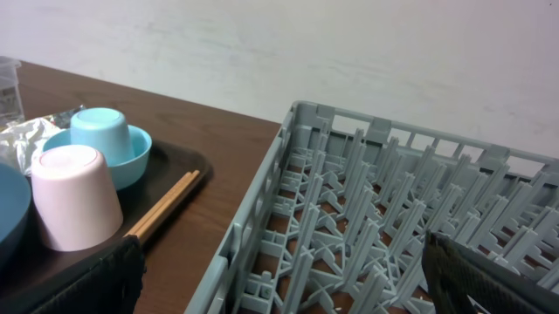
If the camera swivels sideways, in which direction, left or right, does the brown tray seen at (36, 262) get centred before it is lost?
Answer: Left.
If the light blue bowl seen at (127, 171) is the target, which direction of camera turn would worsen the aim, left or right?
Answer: Right.
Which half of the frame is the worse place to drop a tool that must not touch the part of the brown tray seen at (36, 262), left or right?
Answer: Left.
